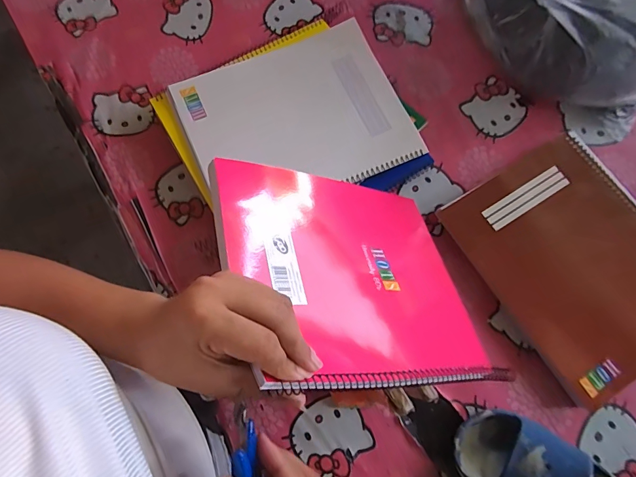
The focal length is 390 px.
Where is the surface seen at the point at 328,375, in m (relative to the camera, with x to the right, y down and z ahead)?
(0.006, 0.091, 0.263)

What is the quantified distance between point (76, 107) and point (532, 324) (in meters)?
0.61

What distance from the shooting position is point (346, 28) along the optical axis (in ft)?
1.64

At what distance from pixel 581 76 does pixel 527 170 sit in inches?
4.92

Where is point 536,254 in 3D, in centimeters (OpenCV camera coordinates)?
(24.1, 1.8, 47.3)

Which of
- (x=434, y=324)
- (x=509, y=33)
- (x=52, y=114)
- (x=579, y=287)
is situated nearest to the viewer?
(x=434, y=324)

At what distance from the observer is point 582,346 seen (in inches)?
17.83

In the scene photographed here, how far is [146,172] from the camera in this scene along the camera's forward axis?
464 millimetres

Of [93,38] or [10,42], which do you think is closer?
[93,38]

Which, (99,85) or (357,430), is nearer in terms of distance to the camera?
(357,430)

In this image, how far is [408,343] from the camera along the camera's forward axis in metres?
0.33

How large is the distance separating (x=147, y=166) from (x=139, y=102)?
9.7 centimetres

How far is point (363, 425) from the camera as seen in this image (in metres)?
0.42

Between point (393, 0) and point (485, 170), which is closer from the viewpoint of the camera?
point (485, 170)

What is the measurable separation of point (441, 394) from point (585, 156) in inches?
13.33

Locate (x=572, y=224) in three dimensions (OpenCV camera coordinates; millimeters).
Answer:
(285, -16, 485)

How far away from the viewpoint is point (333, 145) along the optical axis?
0.46m

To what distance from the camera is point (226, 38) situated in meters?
0.53

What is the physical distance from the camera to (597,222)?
1.606ft

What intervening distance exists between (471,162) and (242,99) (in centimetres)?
29.3

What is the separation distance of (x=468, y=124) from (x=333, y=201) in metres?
0.26

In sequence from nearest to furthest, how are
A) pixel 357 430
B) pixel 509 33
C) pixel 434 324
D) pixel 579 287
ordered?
pixel 434 324 → pixel 357 430 → pixel 579 287 → pixel 509 33

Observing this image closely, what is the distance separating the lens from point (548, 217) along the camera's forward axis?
0.48 meters
